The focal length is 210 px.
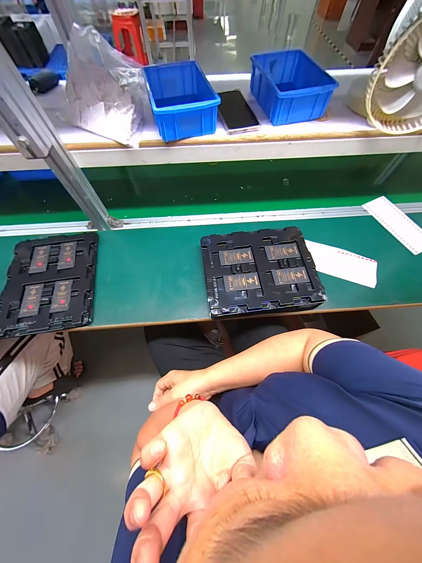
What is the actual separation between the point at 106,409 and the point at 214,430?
122.9 centimetres

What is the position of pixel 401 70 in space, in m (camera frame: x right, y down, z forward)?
(0.351, -0.388, 0.383)

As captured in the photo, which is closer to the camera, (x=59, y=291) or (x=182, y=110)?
(x=182, y=110)

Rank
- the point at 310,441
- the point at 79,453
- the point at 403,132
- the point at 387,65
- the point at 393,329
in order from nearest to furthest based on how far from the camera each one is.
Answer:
the point at 310,441, the point at 387,65, the point at 403,132, the point at 79,453, the point at 393,329

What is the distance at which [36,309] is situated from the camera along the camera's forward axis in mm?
509

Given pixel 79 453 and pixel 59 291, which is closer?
pixel 59 291

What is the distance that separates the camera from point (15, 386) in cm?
66.8

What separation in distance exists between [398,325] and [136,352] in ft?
4.832

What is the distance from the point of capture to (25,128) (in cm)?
34.9

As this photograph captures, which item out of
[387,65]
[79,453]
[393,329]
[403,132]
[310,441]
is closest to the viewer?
[310,441]

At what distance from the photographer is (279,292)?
0.490 meters

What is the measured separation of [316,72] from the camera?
480 millimetres

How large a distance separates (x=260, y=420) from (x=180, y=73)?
72.7cm

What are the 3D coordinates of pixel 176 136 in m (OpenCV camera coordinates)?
(-0.074, -0.310, 0.444)

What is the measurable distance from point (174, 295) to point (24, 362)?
0.594m

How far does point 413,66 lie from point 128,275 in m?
0.734

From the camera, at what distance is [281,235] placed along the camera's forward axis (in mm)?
559

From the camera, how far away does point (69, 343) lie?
96.2cm

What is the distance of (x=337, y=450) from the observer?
0.264 feet

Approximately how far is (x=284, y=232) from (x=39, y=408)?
4.405 feet

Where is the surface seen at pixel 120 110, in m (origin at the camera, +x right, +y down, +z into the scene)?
(-0.185, -0.351, 0.425)

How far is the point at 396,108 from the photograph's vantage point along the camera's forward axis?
422mm
